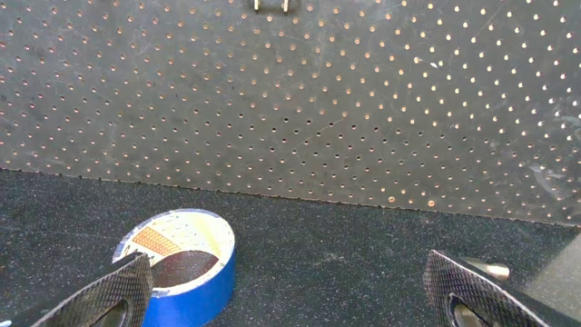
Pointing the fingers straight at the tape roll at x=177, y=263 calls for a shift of 4.2 inches to the left and 5.5 inches down.
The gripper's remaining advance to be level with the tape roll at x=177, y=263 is 5.0 inches.
